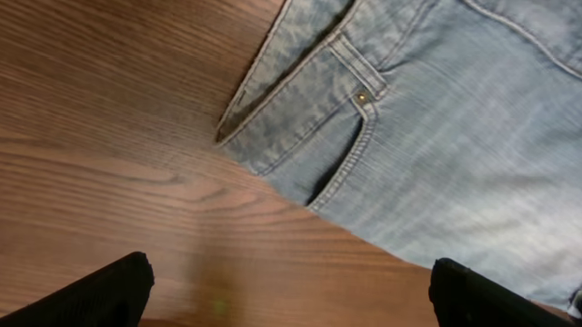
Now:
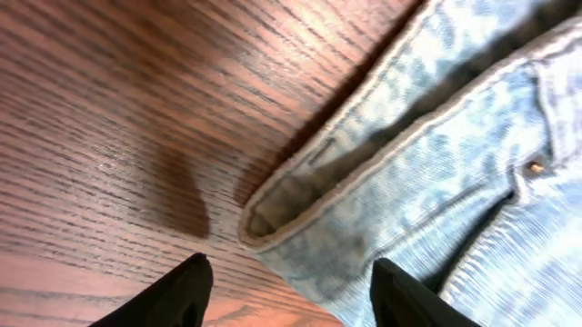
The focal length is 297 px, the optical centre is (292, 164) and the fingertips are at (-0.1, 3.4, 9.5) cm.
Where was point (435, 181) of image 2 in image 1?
[302, 110]
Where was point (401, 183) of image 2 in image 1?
[282, 112]
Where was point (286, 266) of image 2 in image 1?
[233, 154]
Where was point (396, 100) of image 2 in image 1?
[270, 70]
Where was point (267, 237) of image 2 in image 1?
[222, 140]
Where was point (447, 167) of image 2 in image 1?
[306, 102]
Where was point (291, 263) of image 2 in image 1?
[235, 152]
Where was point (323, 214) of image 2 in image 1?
[243, 128]
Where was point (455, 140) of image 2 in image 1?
[302, 87]
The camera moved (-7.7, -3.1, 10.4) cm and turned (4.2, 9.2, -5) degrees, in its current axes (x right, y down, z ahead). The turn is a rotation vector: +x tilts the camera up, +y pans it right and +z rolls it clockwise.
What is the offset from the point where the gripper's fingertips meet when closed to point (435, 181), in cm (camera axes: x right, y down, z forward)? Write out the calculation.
Match in image 1: (302, 110)
Lens distortion: small
Corrected for the turn = (302, 110) rotated by (-4.2, -9.2, 5) degrees = (258, 131)
Disparity in x = 258 - 435 = -177 px
Pixels from centre = 258 - 292 = -34 px
Depth = (focal length * move right - pixels from centre * move ahead) / disparity = (297 * (-7.7) - (-34) * 10.4) / (-177) = (-2286.9 - (-353.6)) / (-177) = -1933.3 / (-177) = 10.9 cm
Right of the camera = (x - centre x) * depth / focal length = (435 - 292) * 10.9 / 297 = 5.2 cm
Down from the camera = (y - centre y) * depth / focal length = (181 - 164) * 10.9 / 297 = 0.6 cm
Offset = (right, down, depth) - fingertips = (5.2, 0.6, 10.9) - (-0.1, 3.4, 9.5) = (5.3, -2.8, 1.4) cm
Between the fingers? no
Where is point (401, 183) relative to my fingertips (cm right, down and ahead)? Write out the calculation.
Match in image 1: (282, 112)
Lens distortion: small
Corrected for the turn = (282, 112) rotated by (-4.2, -9.2, 5) degrees = (238, 131)
Disparity in x = 238 - 401 = -163 px
Pixels from centre = 238 - 292 = -54 px
Depth = (focal length * move right - pixels from centre * move ahead) / disparity = (297 * (-7.7) - (-54) * 10.4) / (-163) = (-2286.9 - (-561.6)) / (-163) = -1725.3 / (-163) = 10.6 cm
Right of the camera = (x - centre x) * depth / focal length = (401 - 292) * 10.6 / 297 = 3.9 cm
Down from the camera = (y - centre y) * depth / focal length = (183 - 164) * 10.6 / 297 = 0.7 cm
Offset = (right, down, depth) - fingertips = (3.9, 0.7, 10.6) - (-0.1, 3.4, 9.5) = (4.0, -2.7, 1.1) cm
Between the fingers? no
